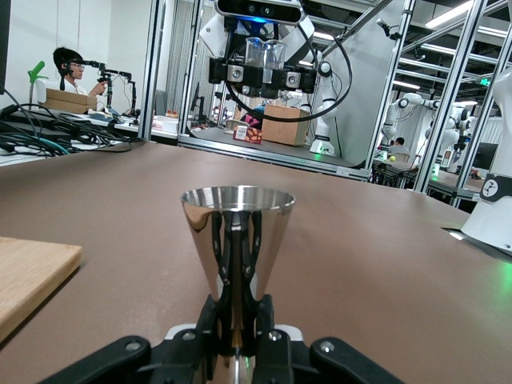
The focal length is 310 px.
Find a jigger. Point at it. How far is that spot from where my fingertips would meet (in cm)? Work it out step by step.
Where the fingertips would meet: at (239, 312), depth ~ 16.4 cm
Jigger: at (237, 223), depth ~ 10.8 cm
Forward = object depth - fingertip depth = 10.8 - 16.4 = -5.6 cm
Right of the fingertips ~ 0.3 cm
Down from the fingertips ~ -5.2 cm
Distance = sqrt(forward**2 + right**2 + down**2) = sqrt((-5.6)**2 + 0.3**2 + (-5.2)**2) = 7.6 cm
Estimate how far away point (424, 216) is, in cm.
86.3
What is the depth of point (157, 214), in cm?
47.3
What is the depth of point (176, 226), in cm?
44.1
